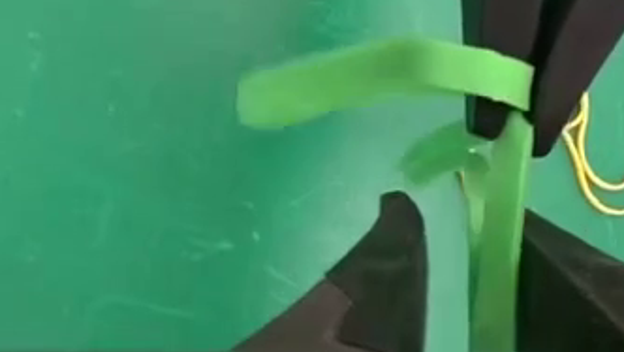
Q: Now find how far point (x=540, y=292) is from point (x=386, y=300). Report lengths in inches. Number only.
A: 1.2
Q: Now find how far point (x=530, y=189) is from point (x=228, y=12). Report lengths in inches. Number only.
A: 5.8
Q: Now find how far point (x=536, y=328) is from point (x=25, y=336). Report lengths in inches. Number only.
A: 7.1
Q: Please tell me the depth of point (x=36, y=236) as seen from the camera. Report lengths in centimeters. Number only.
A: 22.3
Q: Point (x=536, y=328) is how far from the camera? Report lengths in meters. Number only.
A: 0.089
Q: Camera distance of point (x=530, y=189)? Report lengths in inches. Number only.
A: 10.1
